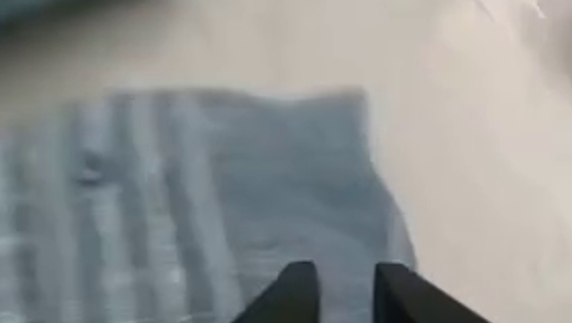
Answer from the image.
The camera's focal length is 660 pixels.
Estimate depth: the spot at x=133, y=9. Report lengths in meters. 0.327
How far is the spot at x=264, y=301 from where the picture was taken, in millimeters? 89
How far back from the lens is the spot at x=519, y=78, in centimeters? 32.8
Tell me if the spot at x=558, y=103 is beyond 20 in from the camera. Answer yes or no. No.
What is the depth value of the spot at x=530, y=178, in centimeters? 29.8
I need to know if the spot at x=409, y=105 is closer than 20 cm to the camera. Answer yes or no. No.
